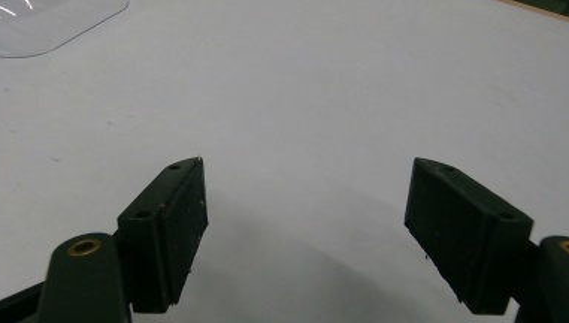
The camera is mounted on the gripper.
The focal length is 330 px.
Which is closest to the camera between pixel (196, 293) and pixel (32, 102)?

pixel (196, 293)

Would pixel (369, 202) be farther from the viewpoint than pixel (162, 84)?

No.

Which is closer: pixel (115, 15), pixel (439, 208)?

pixel (439, 208)

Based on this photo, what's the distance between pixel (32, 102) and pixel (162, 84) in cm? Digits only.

6.3

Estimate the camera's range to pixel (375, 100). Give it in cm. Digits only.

20.8

